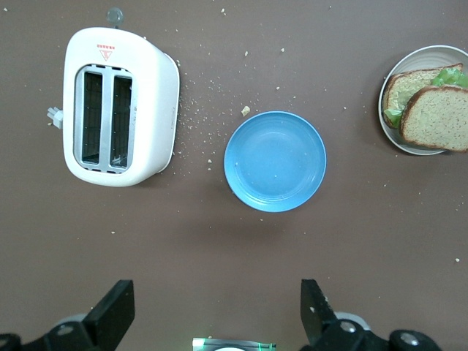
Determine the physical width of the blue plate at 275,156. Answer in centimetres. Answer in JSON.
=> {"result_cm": 19.7}
